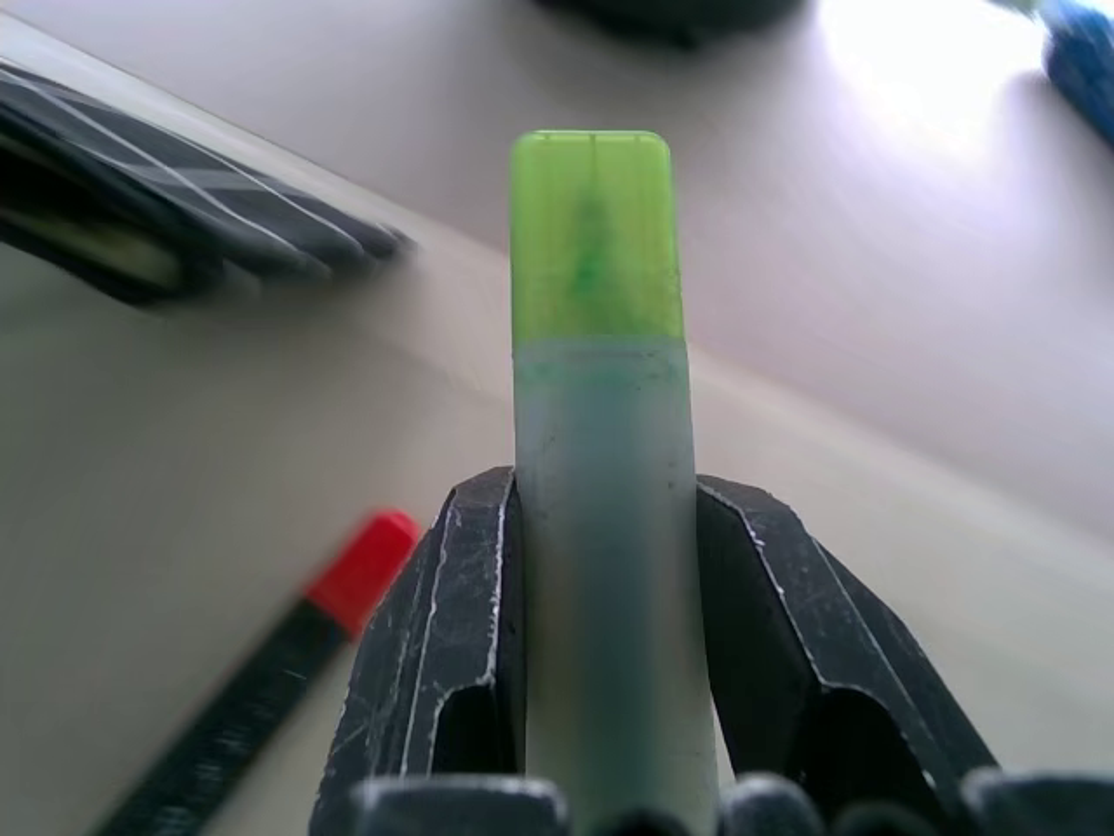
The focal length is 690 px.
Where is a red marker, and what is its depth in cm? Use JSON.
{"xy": [195, 775], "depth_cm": 15.8}
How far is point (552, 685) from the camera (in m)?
0.081
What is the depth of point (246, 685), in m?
0.168
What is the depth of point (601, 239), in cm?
9.2
